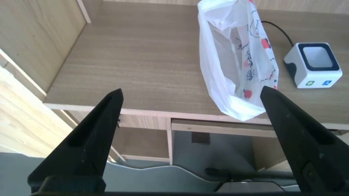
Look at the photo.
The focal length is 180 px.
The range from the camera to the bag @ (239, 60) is 0.52 m.
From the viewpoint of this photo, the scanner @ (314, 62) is 0.45 m away.
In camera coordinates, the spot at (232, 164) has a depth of 1.04 m.
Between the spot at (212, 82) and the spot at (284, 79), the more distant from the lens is the spot at (284, 79).
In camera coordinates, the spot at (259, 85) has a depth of 0.43 m.
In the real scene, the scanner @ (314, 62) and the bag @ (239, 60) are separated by 0.18 m, point to point.
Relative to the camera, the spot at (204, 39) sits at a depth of 0.43 m.
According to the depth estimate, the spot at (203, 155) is 1.07 m from the camera.
